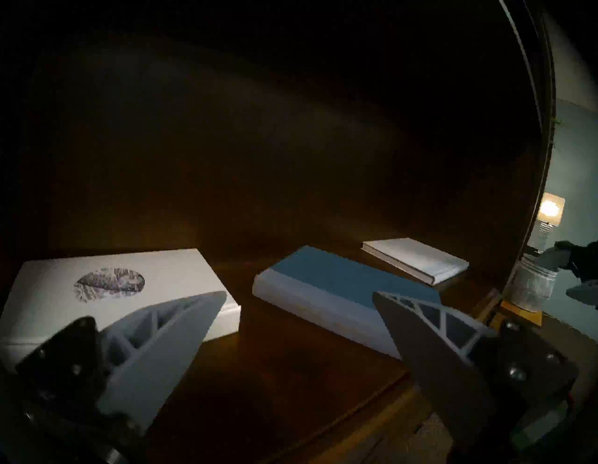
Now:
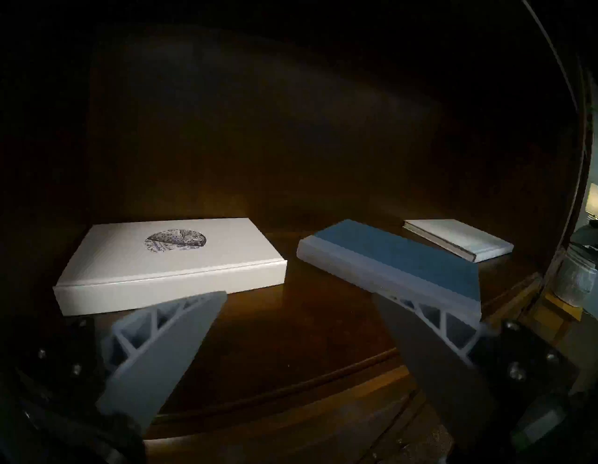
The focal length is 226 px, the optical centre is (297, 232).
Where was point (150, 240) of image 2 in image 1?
[80, 284]
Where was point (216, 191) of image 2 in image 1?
[159, 220]
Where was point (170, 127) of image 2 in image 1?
[104, 147]
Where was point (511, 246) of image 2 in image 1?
[466, 264]
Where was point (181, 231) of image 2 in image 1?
[116, 271]
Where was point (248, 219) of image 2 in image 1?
[195, 250]
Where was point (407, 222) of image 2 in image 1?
[365, 244]
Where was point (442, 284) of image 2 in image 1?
hidden
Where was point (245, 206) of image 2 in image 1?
[192, 234]
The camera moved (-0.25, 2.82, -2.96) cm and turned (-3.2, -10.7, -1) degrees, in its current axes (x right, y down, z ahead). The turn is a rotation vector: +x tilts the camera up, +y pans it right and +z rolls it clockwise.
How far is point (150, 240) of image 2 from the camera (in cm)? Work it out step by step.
Match in image 1: (80, 284)
Lens distortion: too large to triangulate
Depth by eye ≈ 26.9 cm
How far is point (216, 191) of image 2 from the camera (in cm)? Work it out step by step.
Match in image 1: (159, 220)
Lens distortion: too large to triangulate
Depth by eye ≈ 35.8 cm
